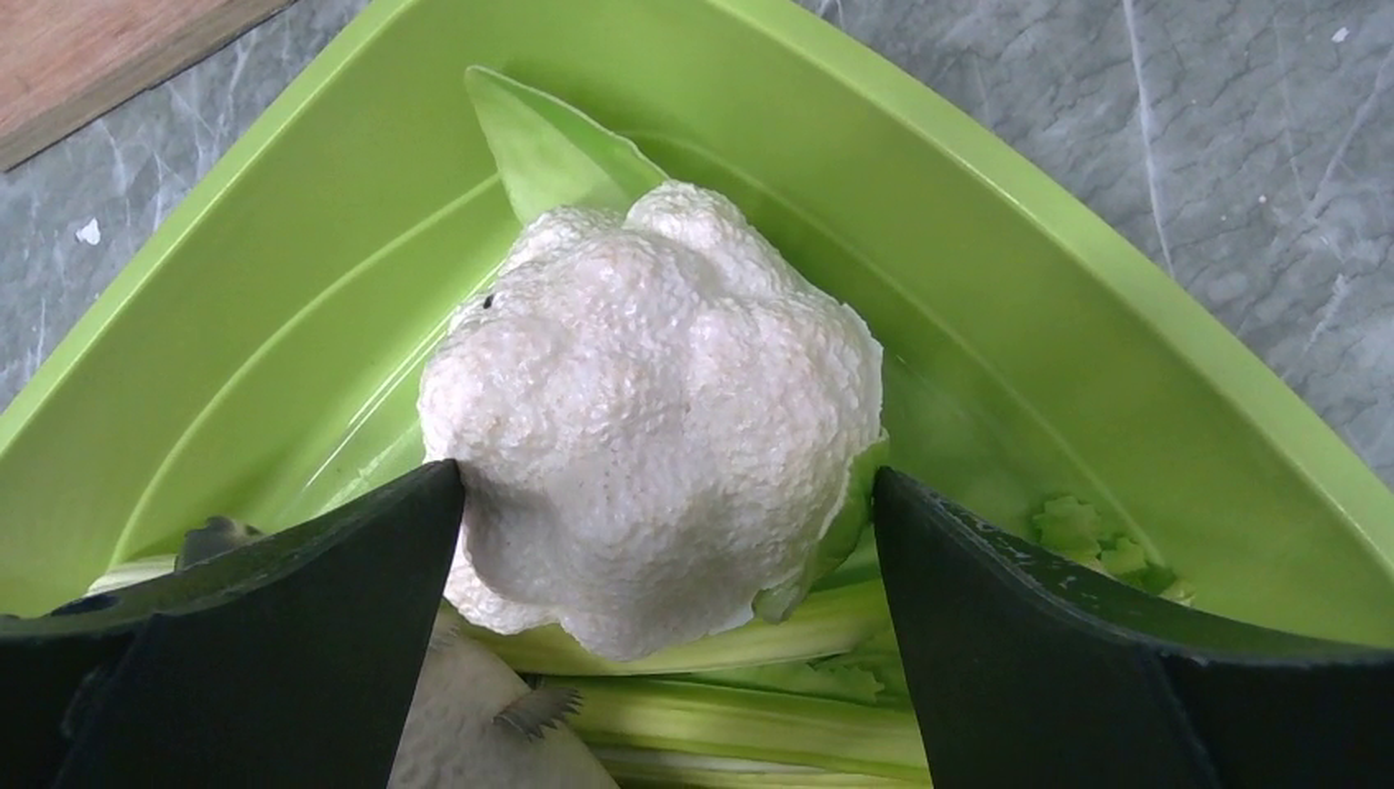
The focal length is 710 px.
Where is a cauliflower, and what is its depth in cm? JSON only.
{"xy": [651, 401], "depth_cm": 13.3}
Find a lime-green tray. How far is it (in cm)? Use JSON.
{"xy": [219, 398], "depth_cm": 21.2}
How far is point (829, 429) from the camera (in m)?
0.136
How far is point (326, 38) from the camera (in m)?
0.266
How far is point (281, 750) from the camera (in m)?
0.086
